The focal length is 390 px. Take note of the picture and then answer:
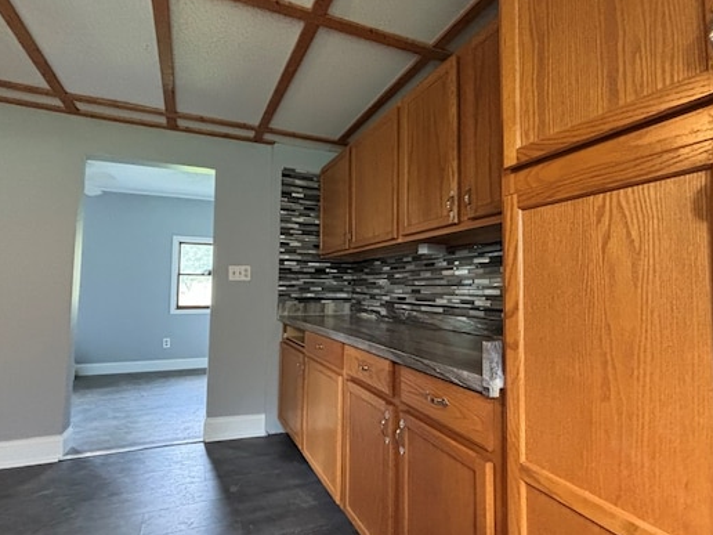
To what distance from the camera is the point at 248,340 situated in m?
2.88

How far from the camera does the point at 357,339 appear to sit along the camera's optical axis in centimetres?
163

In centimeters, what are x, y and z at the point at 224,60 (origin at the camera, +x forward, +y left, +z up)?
(191, 66, 102)

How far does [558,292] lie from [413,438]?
28.1 inches

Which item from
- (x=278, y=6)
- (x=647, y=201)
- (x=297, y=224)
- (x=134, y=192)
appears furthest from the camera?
(x=134, y=192)

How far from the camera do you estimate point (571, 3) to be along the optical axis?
2.56 ft

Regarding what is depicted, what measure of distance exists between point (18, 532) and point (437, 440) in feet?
6.32

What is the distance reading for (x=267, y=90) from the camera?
221cm

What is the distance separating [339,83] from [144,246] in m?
4.03

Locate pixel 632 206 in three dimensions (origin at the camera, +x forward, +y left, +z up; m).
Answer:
(0.67, -0.46, 0.10)

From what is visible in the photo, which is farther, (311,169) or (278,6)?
(311,169)

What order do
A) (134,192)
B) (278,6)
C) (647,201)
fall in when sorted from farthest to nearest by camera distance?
(134,192) > (278,6) > (647,201)

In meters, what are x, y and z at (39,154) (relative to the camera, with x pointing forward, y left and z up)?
(2.42, 2.03, 0.72)

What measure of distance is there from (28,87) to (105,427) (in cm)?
242

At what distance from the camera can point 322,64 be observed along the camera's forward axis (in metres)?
1.98

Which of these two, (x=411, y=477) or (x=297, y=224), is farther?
(x=297, y=224)

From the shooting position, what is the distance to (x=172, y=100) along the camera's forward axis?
231 centimetres

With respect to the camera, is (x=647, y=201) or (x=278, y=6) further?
(x=278, y=6)

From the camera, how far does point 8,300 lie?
7.66 feet

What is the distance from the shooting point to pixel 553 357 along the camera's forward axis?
0.79m

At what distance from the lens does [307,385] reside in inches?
88.4

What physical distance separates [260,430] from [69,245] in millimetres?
1820

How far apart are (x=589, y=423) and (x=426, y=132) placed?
1.32m
